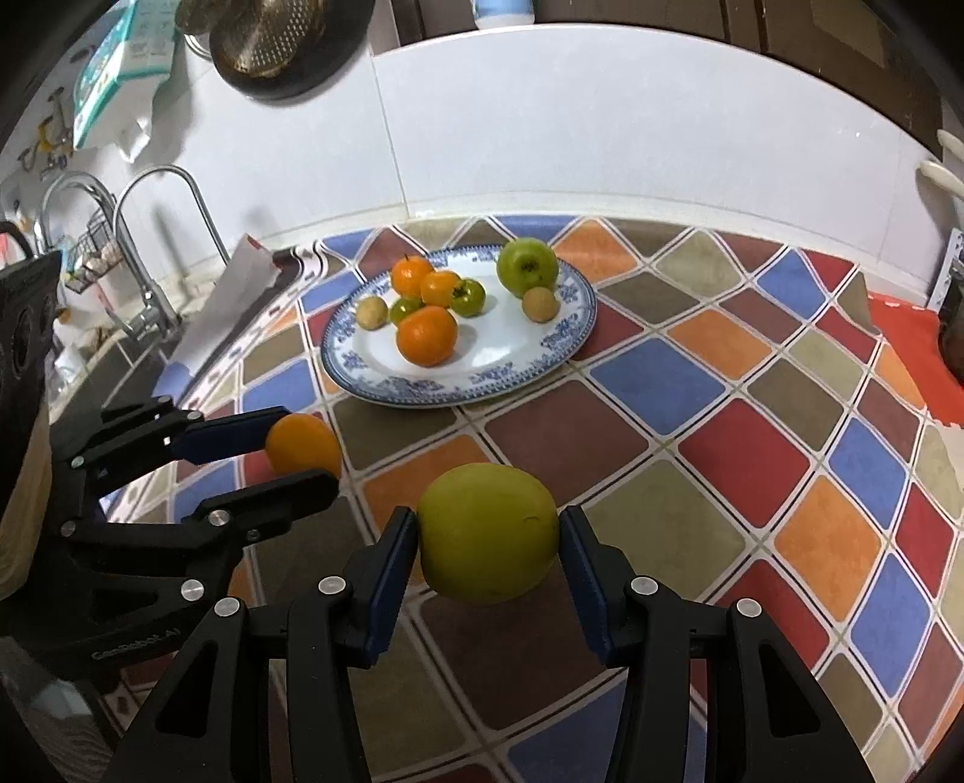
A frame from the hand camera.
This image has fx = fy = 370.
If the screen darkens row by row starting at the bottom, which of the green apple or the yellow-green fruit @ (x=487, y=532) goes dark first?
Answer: The yellow-green fruit
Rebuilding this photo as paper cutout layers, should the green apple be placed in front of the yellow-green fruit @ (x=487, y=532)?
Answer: No
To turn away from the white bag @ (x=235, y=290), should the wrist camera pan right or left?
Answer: Right
